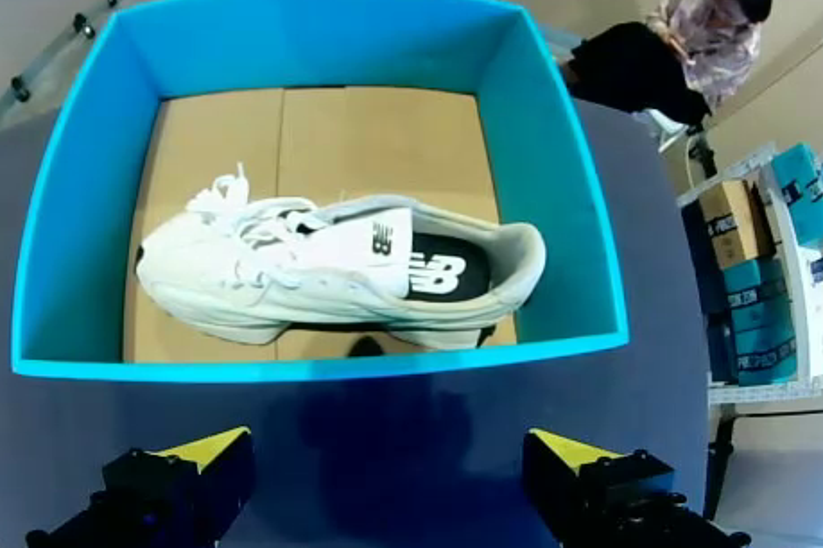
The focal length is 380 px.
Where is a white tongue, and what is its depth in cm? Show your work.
Pixel: (372, 244)
Edge pixels: (294, 252), (409, 252)
Span in pixels = 409 - 294 = 115 px
Real span ~ 6.6 cm
Distance from the camera = focal length * real span / span in pixels = 380 * 6.6 / 115 = 21.8 cm
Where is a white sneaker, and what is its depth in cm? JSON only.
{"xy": [244, 269], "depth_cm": 21.2}
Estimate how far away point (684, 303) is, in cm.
38.6
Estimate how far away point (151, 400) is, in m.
0.269
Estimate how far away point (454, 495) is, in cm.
29.6
